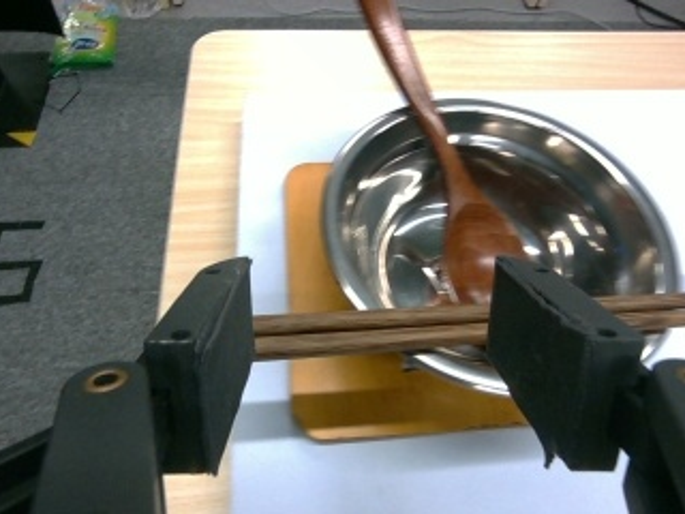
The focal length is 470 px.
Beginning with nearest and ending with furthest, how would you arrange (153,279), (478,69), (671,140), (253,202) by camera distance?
(253,202) → (671,140) → (478,69) → (153,279)

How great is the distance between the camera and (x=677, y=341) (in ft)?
0.702

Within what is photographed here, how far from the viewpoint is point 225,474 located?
188 mm

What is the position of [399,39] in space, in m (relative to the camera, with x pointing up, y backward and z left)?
(0.095, -0.202, -0.025)

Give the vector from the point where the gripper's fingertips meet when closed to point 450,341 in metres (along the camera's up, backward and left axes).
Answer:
(-0.019, -0.031, -0.026)

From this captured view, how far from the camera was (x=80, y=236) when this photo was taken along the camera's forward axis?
975 mm

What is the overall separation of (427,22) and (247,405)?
1.584m

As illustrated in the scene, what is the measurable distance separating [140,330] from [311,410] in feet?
2.599

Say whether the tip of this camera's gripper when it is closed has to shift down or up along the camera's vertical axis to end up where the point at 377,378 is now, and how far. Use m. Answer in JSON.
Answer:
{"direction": "down", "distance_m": 0.042}

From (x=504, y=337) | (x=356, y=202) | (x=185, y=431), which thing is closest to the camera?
(x=185, y=431)

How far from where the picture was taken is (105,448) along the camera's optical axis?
0.177ft

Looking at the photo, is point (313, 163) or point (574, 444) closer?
point (574, 444)

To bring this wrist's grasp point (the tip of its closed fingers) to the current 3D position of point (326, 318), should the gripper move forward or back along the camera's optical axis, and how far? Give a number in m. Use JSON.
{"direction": "forward", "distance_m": 0.031}

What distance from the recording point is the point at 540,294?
86mm

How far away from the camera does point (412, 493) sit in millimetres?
173

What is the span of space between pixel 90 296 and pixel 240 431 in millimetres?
859

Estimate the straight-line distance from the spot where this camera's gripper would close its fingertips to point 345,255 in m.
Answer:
0.054

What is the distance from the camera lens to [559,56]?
35.7 centimetres

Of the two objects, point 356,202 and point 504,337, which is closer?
point 504,337

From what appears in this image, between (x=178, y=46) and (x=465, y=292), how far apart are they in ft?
4.622

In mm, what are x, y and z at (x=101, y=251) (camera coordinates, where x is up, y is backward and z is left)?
(11, -959, 504)

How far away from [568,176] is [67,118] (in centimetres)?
127.4

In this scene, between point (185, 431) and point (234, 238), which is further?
point (234, 238)

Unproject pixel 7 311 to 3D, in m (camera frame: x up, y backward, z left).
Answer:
(-0.105, -0.874, 0.645)

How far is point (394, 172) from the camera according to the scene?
0.211 m

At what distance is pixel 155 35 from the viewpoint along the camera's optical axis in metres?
1.357

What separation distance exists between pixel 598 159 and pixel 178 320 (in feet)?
0.636
